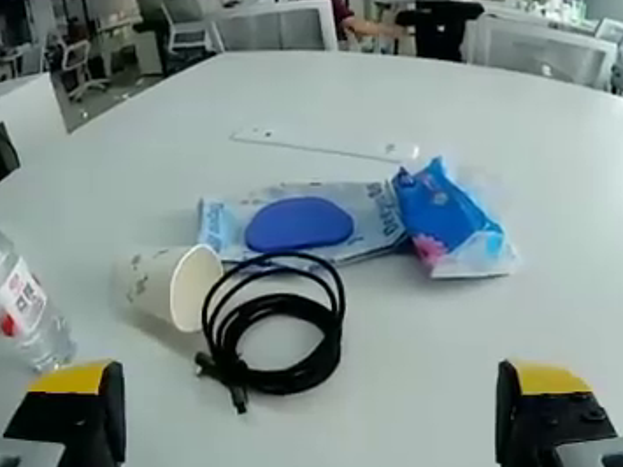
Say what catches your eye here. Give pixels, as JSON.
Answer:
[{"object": "worktop", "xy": [622, 301]}, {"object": "water bottle", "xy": [11, 285]}]

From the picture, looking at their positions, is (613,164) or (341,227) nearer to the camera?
(341,227)

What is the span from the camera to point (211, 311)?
33.1cm

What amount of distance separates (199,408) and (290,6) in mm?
1153

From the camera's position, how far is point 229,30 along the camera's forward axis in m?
1.143

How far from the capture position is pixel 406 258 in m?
0.369

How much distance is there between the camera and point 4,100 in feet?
4.685

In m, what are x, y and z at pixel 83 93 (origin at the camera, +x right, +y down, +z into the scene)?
(-2.918, -1.732, 3.869)

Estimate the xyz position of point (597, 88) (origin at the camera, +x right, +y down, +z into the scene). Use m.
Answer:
(0.868, -0.410, 0.813)

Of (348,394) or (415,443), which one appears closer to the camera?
(415,443)

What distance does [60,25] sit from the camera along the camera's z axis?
4.035m

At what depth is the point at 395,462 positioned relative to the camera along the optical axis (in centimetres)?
21.9

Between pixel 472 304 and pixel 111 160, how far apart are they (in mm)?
610

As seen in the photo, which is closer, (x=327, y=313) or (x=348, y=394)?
(x=348, y=394)

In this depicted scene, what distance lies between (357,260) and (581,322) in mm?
238

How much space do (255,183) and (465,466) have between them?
41.3cm

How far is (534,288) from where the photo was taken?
0.320 meters

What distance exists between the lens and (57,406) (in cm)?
7.2
